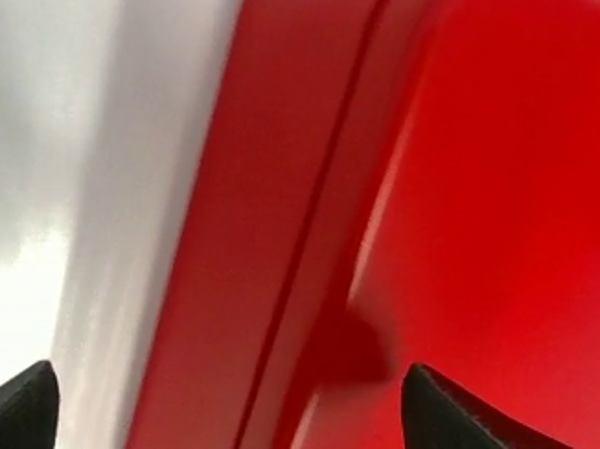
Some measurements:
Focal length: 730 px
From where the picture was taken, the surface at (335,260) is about 0.138 metres away.
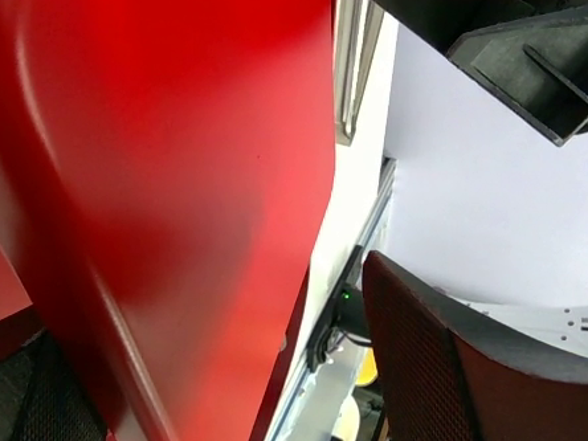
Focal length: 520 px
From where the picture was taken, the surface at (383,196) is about 0.914 metres away.
